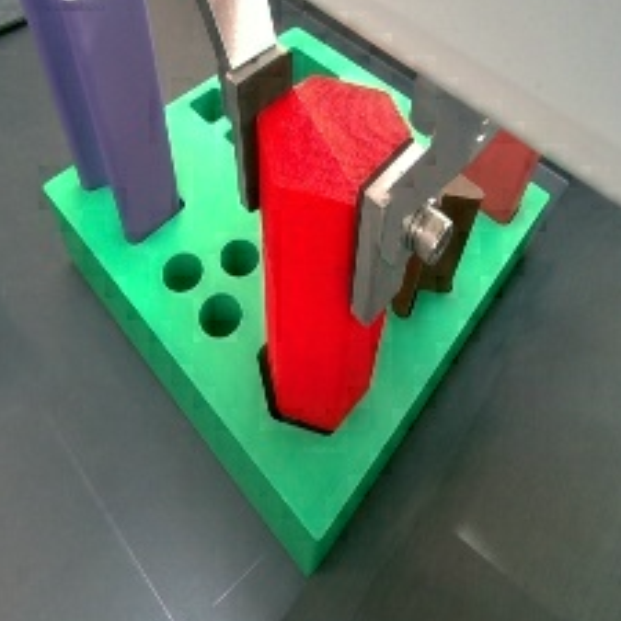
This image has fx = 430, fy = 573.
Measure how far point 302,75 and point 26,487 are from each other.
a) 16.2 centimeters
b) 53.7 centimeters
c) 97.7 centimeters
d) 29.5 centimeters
d
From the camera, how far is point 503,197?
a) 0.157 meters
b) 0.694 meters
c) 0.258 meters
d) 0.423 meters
c
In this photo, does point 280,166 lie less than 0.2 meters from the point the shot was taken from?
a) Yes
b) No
a
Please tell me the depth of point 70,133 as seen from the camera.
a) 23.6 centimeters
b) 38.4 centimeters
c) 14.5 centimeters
a
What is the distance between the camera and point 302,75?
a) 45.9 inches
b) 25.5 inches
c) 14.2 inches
c
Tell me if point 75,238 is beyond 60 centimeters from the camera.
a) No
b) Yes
a
